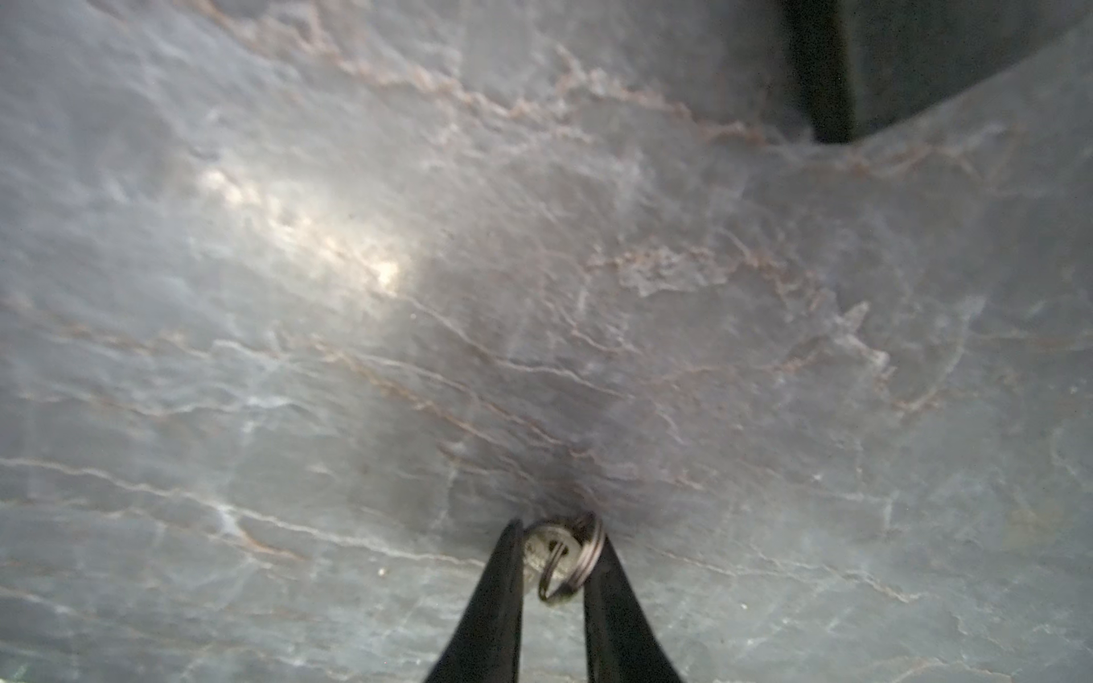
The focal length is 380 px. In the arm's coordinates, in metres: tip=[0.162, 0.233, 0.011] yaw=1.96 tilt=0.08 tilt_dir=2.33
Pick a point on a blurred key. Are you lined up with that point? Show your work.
Blurred key: pixel (541, 552)
Spot straight below the gripper: (547, 543)
Error right in the picture ~ -0.001 m
Error up in the picture ~ -0.003 m
Picture right, in the arm's axes = (cos(yaw), sin(yaw)) = (cos(1.96), sin(1.96)) = (-0.379, 0.925)
Picture up, in the arm's axes = (-sin(yaw), cos(yaw)) = (-0.925, -0.379)
Move = error right * picture right + error up * picture up = -0.001 * (-0.379, 0.925) + (-0.003) * (-0.925, -0.379) = (0.003, 0.000) m
Target = tip + move = (0.162, 0.233) + (0.003, 0.000) = (0.165, 0.233) m
Distance to move = sqrt(0.003**2 + 0.000**2) = 0.003 m
Lined up (within 0.02 m)? 0.003 < 0.02, so yes
